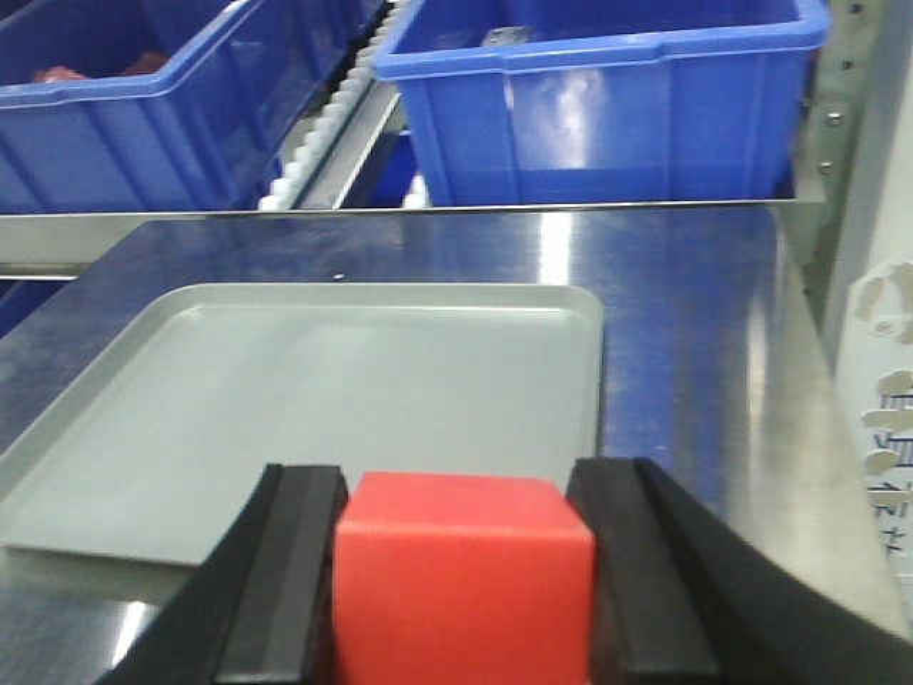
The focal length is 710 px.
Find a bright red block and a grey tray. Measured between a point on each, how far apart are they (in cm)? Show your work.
Bright red block: pixel (461, 585), depth ≈ 8.6 cm
Grey tray: pixel (284, 415), depth ≈ 47.1 cm
Difference in the image plane ≈ 12.0 cm
Depth difference = 47.1 - 8.6 = 38.5 cm
Total distance = √(difference in the image plane² + depth difference²) = √(12.0² + 38.5²) = 40.3 cm
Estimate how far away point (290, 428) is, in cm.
45.9
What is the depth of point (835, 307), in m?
0.867
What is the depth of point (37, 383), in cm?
53.6
